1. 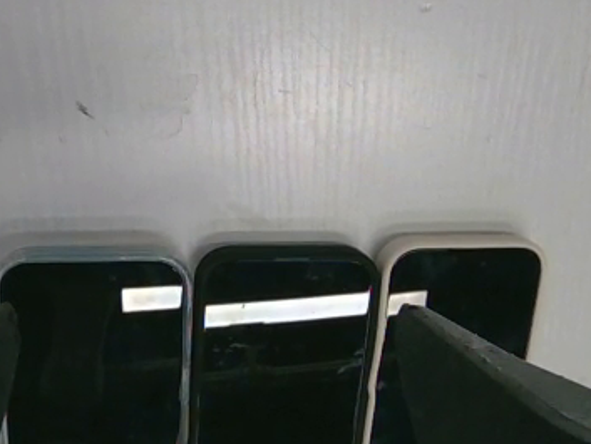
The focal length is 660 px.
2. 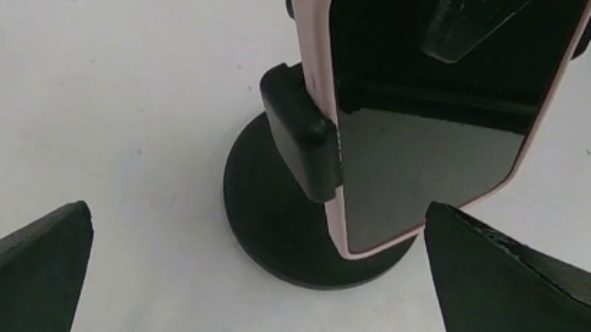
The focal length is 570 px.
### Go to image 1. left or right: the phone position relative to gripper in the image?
left

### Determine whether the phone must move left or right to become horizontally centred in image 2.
left

